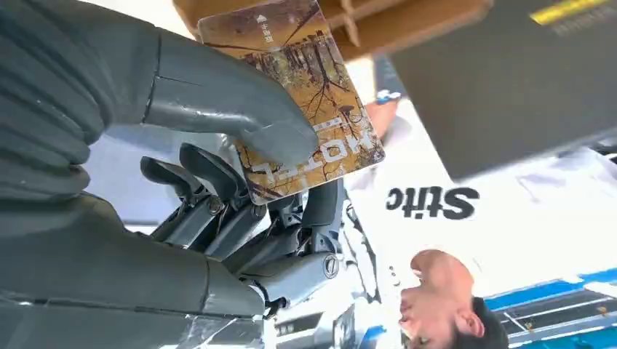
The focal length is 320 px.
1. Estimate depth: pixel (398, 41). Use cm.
25.5cm
